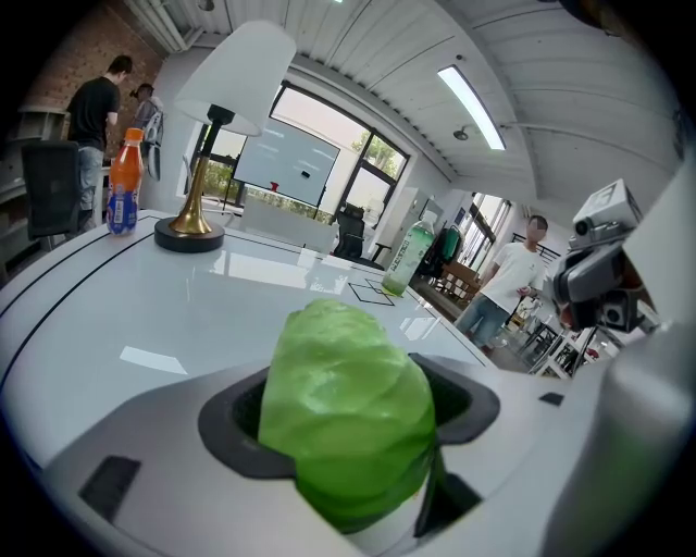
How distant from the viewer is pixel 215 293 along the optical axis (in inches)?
6.38

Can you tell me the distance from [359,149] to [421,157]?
4.273 feet

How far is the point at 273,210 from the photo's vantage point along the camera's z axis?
54.0 cm

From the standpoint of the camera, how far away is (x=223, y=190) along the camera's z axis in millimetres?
2154

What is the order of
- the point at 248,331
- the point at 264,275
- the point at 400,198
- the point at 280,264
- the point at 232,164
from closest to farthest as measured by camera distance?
1. the point at 248,331
2. the point at 264,275
3. the point at 280,264
4. the point at 232,164
5. the point at 400,198

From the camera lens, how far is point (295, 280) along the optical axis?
0.273m

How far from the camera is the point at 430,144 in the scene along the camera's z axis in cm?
257.5

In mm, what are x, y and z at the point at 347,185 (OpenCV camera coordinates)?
(-71, -1760, 2868)

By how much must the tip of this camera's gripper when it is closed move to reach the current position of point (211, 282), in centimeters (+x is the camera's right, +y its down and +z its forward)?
(-18.7, -4.8, 6.2)

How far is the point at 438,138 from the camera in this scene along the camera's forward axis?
2.280 meters

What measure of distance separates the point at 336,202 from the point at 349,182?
0.467 metres

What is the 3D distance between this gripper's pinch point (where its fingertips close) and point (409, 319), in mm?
246

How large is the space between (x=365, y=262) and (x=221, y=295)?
2.115m

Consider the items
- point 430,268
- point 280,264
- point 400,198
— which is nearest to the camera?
point 280,264

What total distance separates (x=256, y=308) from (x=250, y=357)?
0.222 ft

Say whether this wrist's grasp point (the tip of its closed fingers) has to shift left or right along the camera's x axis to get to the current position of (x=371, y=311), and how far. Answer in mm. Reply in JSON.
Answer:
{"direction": "right", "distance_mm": 28}

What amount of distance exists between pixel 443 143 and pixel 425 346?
3764mm

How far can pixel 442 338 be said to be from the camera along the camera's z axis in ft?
0.998

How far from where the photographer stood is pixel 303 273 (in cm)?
31.0

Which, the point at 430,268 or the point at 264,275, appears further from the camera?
the point at 430,268

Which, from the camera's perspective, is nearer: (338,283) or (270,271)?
(270,271)

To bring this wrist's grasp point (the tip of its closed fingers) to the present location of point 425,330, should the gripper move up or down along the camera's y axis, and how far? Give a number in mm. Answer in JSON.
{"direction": "down", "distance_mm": 54}

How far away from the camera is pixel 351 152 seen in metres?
2.621

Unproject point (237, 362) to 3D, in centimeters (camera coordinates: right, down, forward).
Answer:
(-9.5, 7.1, 11.2)

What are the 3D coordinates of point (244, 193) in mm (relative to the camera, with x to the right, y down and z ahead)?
(-1785, -1418, 2268)

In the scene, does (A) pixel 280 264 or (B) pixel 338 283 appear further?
(B) pixel 338 283

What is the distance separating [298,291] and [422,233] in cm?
29.4
